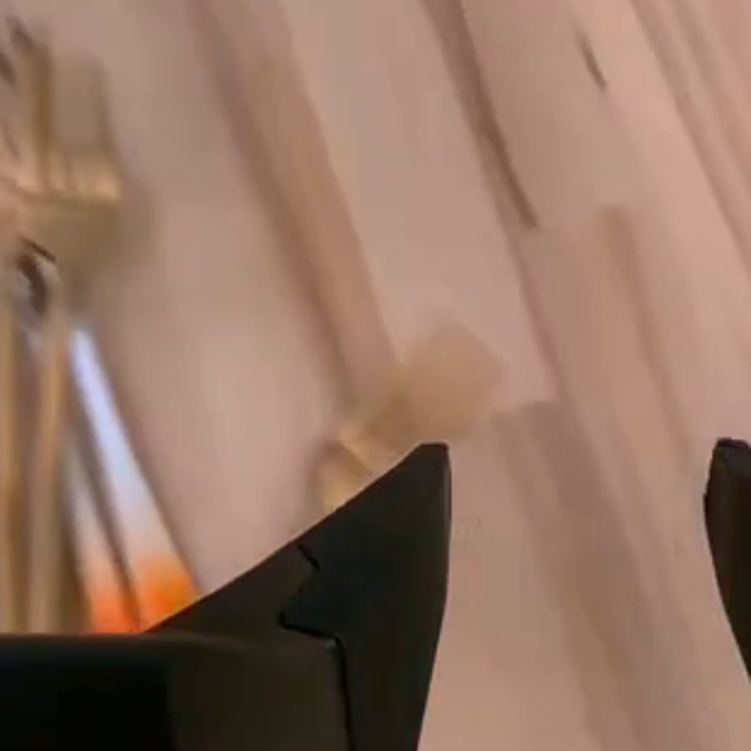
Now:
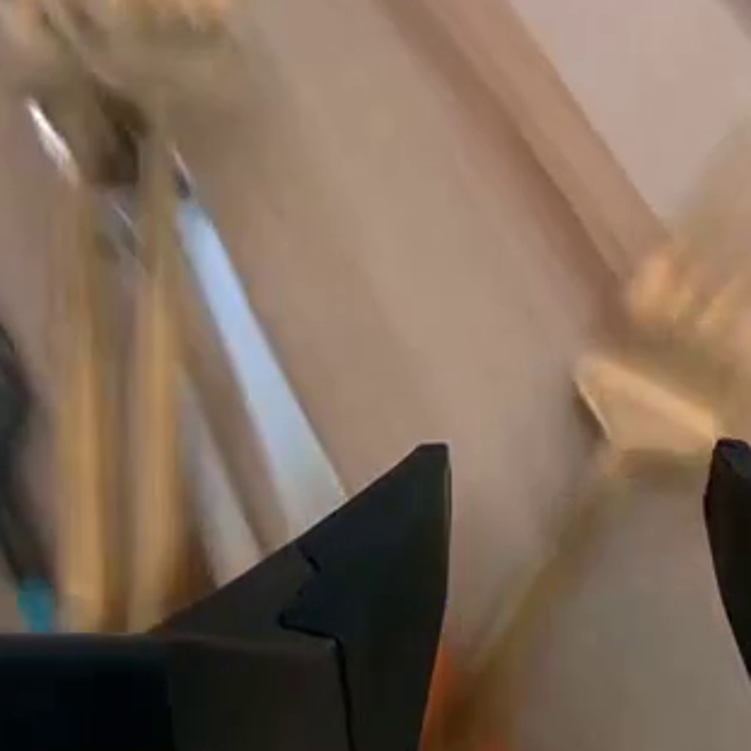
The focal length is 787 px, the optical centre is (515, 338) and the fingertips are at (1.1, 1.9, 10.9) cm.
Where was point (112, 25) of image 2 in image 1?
[33, 199]
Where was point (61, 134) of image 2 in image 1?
out of view
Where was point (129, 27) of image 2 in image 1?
[44, 201]
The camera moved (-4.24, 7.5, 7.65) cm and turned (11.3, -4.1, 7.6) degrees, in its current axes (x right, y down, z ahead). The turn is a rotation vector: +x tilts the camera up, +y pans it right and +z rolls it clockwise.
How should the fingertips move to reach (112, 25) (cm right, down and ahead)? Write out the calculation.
Match in image 1: (33, 199)
Lens distortion: small
Without the rotation = (33, 199) rotated by (-11.3, 4.1, -7.6) degrees = (107, 416)
Parallax in y = 416 − 25 = 391 px
Pixels from centre = 416 − 338 = 78 px
Depth = (focal length × move down − pixels from centre × move ahead) / parallax = (787 × 7.5 − 78 × 7.65) / 391 = (5902.5 − 596.7) / 391 = 5305.8 / 391 = 13.6 cm
Right of the camera = (x − centre x) × depth / focal length = (112 − 515) × 13.6 / 787 = -7.0 cm
Down from the camera = (y − centre y) × depth / focal length = (25 − 338) × 13.6 / 787 = -5.4 cm
Offset = (right, down, depth) − fingertips = (-7.0, -5.4, 13.6) − (1.1, 1.9, 10.9) = (-8.1, -7.3, 2.7) cm
Between the fingers? no
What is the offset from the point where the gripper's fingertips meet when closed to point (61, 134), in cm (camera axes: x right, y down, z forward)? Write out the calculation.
Match in image 1: out of view, so can't triangulate
Estimated depth ≈ 14.4 cm
Right of the camera = (x − centre x) × depth / focal length = (61 − 515) × 14.4 / 787 = -8.3 cm
Down from the camera = (y − centre y) × depth / focal length = (134 − 338) × 14.4 / 787 = -3.7 cm
Offset = (right, down, depth) − fingertips = (-8.3, -3.7, 14.4) − (1.1, 1.9, 10.9) = (-9.4, -5.6, 3.5) cm
Between the fingers? no
